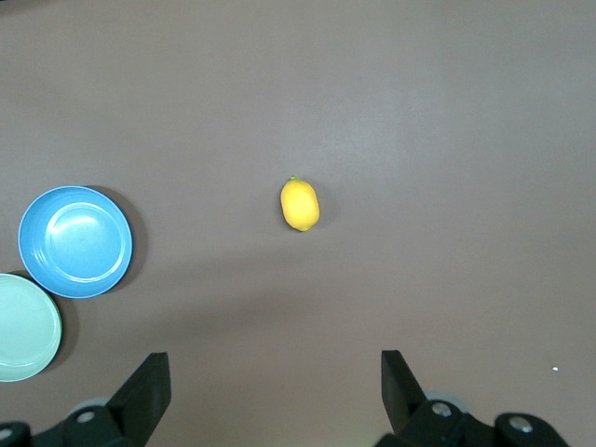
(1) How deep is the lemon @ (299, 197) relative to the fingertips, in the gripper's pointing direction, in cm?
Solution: about 42.4 centimetres
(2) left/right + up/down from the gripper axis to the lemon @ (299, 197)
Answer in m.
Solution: right by 0.013 metres, up by 0.054 metres
